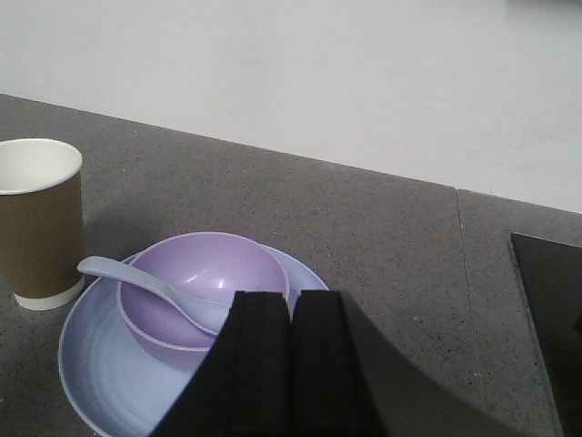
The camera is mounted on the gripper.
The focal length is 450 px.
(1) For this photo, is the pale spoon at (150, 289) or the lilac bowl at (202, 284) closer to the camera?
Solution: pale spoon
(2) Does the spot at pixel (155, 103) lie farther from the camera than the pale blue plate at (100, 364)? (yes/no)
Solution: Yes.
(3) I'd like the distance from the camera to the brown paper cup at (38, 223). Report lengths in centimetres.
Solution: 35
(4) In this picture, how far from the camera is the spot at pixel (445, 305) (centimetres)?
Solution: 46
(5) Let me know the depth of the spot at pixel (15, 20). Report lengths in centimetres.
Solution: 72
